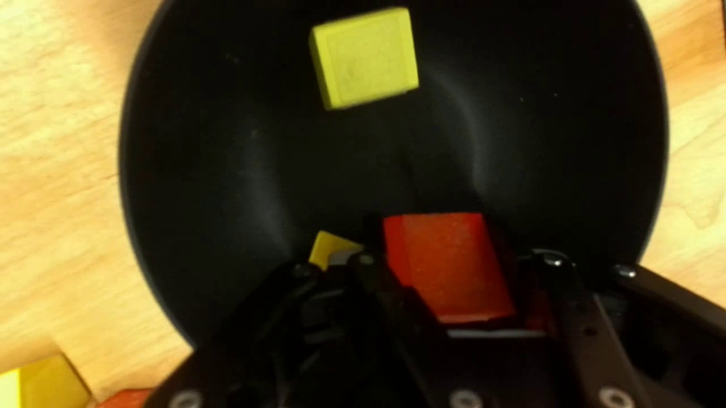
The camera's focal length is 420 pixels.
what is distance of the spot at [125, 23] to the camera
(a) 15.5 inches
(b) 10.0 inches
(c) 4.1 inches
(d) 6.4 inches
d
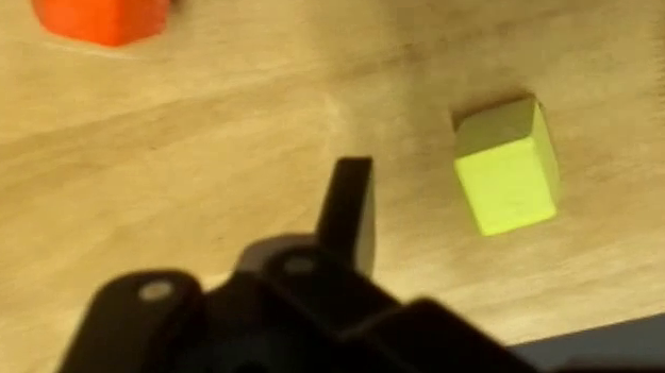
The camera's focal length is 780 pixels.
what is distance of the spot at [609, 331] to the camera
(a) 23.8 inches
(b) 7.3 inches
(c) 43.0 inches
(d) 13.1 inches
d
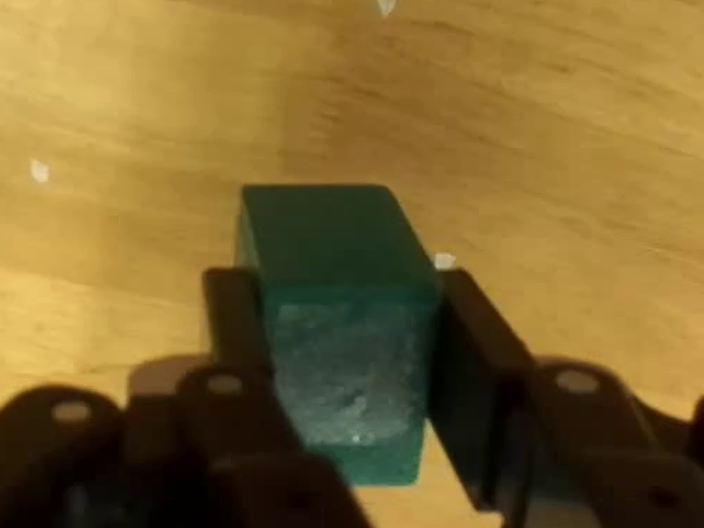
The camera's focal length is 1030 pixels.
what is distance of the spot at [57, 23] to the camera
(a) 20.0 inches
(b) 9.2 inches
b
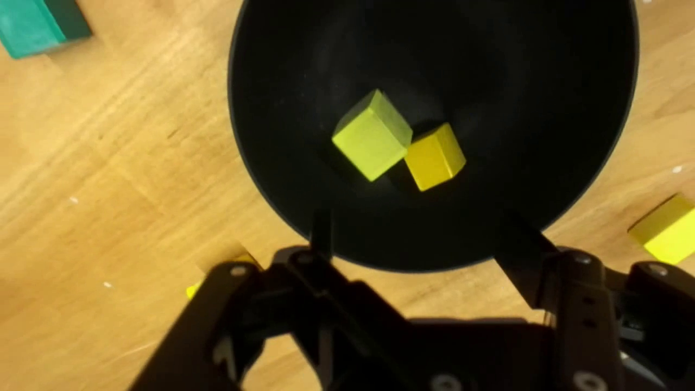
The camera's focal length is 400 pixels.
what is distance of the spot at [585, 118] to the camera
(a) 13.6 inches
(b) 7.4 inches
b
